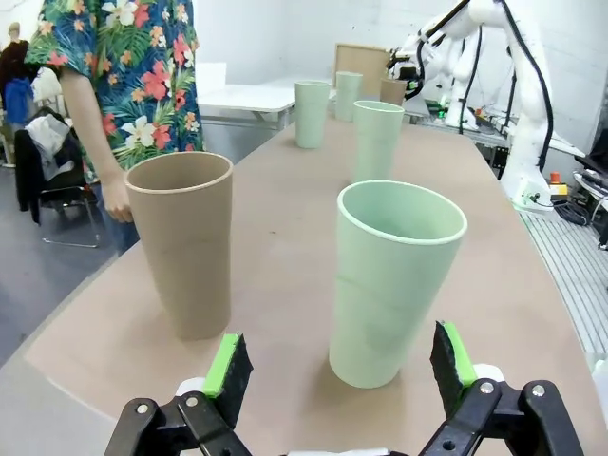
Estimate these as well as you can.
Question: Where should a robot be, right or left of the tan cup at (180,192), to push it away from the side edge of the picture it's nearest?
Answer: left

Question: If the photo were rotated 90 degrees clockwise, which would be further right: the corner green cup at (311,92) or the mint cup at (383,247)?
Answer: the corner green cup

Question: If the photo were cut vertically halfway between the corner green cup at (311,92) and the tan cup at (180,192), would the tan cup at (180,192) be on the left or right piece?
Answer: left

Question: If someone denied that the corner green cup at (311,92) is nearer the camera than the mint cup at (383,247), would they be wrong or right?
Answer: right

